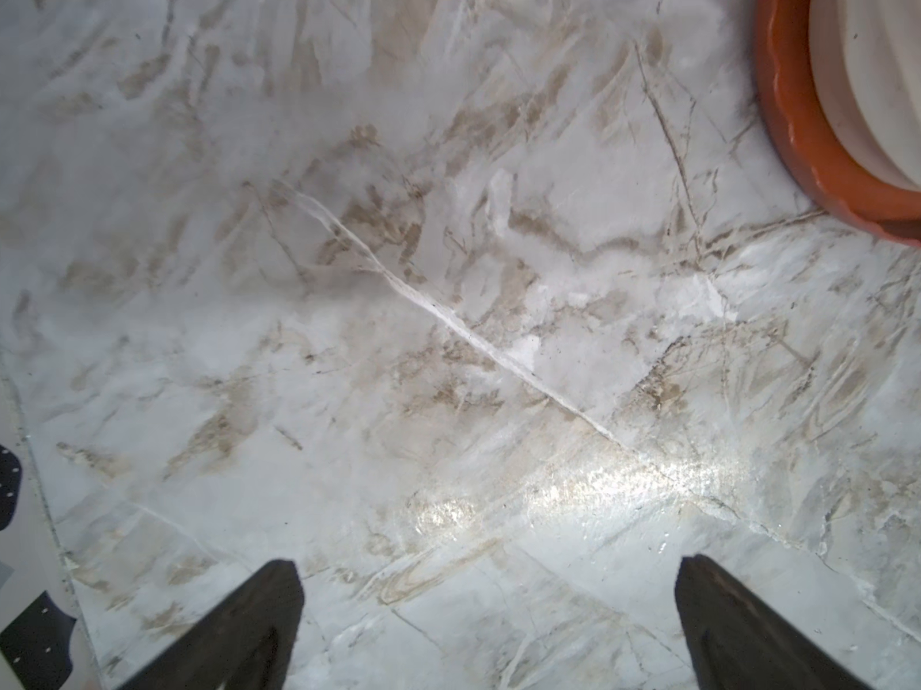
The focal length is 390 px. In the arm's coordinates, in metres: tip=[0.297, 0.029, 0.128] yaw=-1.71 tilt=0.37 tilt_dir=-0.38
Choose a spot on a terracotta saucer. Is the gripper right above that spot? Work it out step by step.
Terracotta saucer: at (906, 217)
Going straight down, the gripper lands at: (471, 430)
Offset right in the image ≈ 0.224 m
Offset up in the image ≈ 0.106 m
Image right, in the arm's axes = (cos(yaw), sin(yaw)) = (cos(-1.71), sin(-1.71)) = (-0.139, -0.990)
Image up, in the arm's axes = (-sin(yaw), cos(yaw)) = (0.990, -0.139)
Move = offset right × image right + offset up × image up = 0.224 × (-0.139, -0.990) + 0.106 × (0.990, -0.139) = (0.074, -0.236) m
Target = tip + move = (0.297, 0.029) + (0.074, -0.236) = (0.371, -0.207) m
Length of the move = √(0.074² + (-0.236)²) = 0.247 m
Lined up (within 0.02 m)? 0.247 ≥ 0.02, so no
